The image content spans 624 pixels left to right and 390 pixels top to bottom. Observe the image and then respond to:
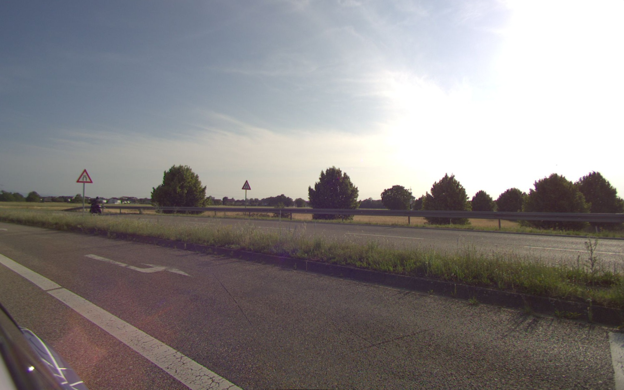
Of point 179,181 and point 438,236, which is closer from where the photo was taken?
point 438,236

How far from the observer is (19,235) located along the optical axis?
1436cm

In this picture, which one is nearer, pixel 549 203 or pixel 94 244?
pixel 94 244

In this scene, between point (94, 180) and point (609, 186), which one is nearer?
point (94, 180)

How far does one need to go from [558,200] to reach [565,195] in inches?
31.1

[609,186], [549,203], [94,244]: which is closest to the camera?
[94,244]

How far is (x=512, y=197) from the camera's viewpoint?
248 feet

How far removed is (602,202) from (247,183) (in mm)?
49883

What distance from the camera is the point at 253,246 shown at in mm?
8357

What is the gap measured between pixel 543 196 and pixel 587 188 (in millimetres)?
16946

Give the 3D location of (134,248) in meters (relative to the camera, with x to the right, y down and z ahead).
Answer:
(-5.23, 1.62, 9.83)

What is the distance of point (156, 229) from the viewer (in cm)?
1160

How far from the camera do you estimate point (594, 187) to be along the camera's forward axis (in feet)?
150

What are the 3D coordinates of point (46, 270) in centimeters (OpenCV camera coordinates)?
(-560, 160, 698)

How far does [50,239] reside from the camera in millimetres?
12886

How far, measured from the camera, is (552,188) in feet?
116

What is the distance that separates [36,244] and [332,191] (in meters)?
23.1

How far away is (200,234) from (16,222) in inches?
769

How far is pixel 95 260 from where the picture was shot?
8061mm

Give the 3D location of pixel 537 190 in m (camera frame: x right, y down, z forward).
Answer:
(26.25, -0.42, 36.99)

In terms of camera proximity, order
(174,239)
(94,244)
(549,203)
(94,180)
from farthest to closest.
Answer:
(549,203) → (94,180) → (94,244) → (174,239)

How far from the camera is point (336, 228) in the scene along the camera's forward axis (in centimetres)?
1530

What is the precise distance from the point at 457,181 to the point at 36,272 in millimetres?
33051
